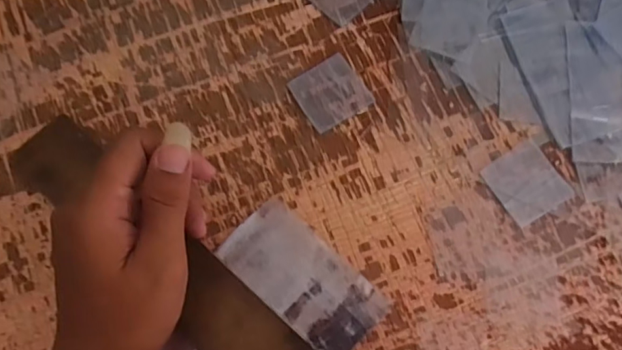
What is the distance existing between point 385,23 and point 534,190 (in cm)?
16.3

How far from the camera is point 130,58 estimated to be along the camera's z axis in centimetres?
37.0

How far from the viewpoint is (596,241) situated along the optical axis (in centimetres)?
31.8

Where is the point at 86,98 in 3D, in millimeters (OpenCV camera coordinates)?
(-160, -54, 359)

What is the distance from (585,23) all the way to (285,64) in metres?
0.222

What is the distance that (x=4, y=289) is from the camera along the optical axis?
1.036 feet

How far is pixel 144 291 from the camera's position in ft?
0.802

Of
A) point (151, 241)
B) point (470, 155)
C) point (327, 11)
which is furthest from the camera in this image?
point (327, 11)

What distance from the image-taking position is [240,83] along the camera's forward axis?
0.362 metres

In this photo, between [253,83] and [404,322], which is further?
[253,83]

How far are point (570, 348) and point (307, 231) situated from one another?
179mm

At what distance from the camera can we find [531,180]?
1.084ft

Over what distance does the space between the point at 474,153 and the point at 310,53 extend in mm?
139

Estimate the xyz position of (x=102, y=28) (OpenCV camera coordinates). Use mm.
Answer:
(-157, -110, 380)

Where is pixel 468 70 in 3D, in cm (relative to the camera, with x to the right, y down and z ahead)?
(11.4, -7.6, 35.8)

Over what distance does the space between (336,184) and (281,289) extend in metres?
0.079

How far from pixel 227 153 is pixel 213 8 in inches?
4.77

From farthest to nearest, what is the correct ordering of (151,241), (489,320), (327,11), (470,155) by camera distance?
(327,11), (470,155), (489,320), (151,241)

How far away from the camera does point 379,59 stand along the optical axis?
14.45 inches

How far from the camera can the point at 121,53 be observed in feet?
1.221

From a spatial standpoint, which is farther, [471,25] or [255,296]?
[471,25]

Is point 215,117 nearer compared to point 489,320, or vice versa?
point 489,320

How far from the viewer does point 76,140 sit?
1.136 ft
